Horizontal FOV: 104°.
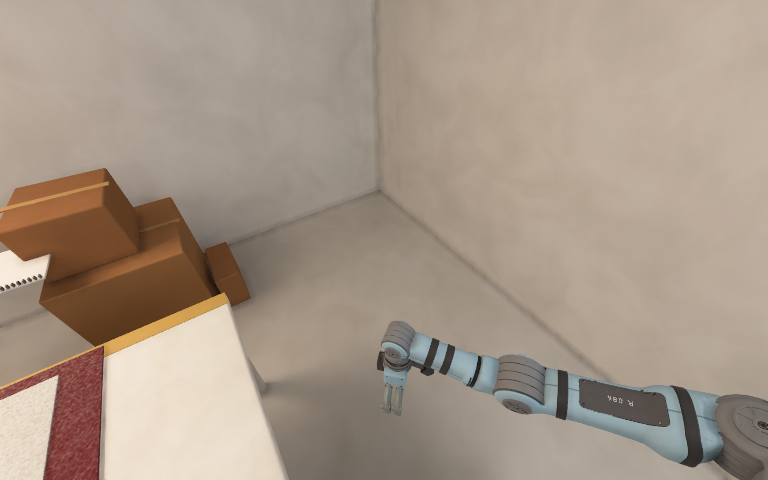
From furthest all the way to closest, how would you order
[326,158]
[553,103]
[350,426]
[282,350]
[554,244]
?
[326,158] → [282,350] → [554,244] → [350,426] → [553,103]

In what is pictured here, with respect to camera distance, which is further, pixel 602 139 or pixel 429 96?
pixel 429 96

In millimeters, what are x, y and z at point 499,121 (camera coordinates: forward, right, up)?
(1686, 646, 663)

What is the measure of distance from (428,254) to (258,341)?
140.4 cm

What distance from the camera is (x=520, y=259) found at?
1.939 meters

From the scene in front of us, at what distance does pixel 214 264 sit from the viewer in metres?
2.047

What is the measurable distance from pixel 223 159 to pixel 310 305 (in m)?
1.241

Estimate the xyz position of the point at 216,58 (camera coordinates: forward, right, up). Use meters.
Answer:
(1.857, -1.033, 1.119)

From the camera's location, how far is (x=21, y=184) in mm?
1692

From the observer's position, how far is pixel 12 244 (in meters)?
1.352

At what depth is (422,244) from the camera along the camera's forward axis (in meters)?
2.584

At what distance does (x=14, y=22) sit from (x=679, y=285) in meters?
3.164

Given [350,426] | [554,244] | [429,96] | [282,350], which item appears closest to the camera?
[350,426]

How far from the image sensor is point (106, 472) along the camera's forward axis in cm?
82.1

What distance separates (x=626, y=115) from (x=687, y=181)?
1.083 ft

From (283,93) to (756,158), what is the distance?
2.404 meters

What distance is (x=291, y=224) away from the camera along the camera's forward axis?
2.806 m

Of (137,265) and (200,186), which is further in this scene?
(200,186)

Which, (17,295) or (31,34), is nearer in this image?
(31,34)

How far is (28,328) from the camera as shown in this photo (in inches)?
79.29

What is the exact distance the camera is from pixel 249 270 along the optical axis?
238.1cm

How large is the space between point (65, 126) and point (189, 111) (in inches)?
23.99

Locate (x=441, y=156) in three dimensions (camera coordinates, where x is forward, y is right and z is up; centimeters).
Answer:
(220.4, 42.1, 61.1)
